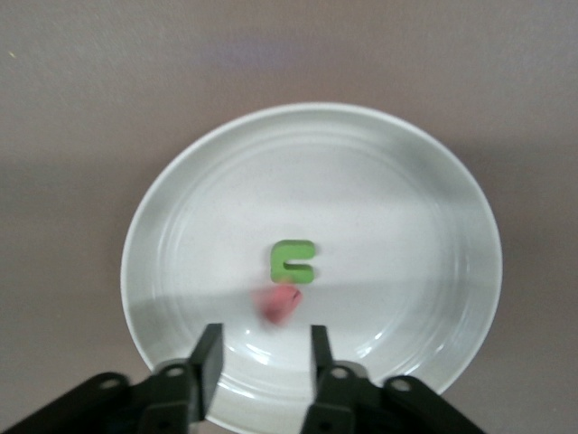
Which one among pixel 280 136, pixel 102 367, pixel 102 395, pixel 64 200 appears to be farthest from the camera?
pixel 102 367

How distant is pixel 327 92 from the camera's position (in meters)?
0.177

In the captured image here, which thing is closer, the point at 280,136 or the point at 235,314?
the point at 280,136

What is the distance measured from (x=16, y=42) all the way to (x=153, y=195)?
9.9cm

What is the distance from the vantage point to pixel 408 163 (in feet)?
0.567

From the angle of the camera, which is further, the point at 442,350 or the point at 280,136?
the point at 442,350

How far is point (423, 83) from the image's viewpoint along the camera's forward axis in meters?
0.176

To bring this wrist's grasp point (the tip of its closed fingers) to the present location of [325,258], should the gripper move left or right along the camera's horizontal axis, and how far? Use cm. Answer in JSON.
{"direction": "right", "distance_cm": 3.0}

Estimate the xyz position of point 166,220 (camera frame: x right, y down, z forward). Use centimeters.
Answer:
(-6.4, 0.1, 17.8)

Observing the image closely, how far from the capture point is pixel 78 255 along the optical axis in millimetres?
200

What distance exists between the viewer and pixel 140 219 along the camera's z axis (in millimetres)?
166

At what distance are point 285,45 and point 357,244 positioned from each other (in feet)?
0.362

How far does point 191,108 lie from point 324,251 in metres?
0.104

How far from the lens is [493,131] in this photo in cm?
18.4

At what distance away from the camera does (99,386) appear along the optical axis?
10.6cm

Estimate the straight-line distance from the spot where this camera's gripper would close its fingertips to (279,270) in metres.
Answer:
0.044

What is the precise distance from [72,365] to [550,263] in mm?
305

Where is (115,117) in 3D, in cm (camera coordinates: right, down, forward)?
(-9.0, -5.2, 17.7)

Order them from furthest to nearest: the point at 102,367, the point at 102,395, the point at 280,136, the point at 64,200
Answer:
the point at 102,367
the point at 64,200
the point at 280,136
the point at 102,395

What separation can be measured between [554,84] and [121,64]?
21.9 centimetres

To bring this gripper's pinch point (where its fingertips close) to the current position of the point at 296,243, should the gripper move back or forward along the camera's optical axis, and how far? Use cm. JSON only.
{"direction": "forward", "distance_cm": 3.0}

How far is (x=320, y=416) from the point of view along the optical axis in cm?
9.0

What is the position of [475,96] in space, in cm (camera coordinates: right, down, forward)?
(9.5, -6.3, 17.9)

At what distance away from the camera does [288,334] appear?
0.706 feet

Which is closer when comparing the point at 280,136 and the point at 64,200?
the point at 280,136

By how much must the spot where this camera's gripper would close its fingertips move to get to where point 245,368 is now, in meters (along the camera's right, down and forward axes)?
(-0.018, 0.035, 0.056)

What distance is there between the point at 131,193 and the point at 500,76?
0.203 metres
